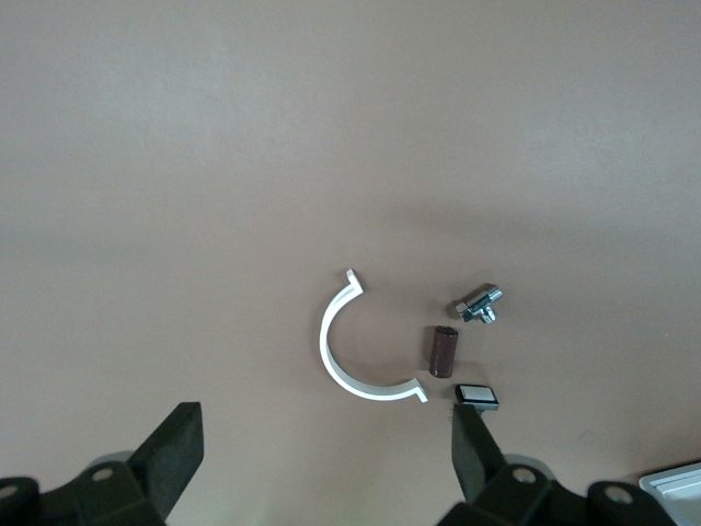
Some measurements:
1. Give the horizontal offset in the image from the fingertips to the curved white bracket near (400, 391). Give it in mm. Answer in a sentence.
Taken left-right from the claw, the curved white bracket near (400, 391) is located 70 mm to the right.
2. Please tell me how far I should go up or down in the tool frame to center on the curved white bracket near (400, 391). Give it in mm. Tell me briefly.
Move the gripper 134 mm down.
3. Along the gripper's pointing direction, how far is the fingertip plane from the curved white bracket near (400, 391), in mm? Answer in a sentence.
To be level with the curved white bracket near (400, 391), the gripper must still advance 380 mm.
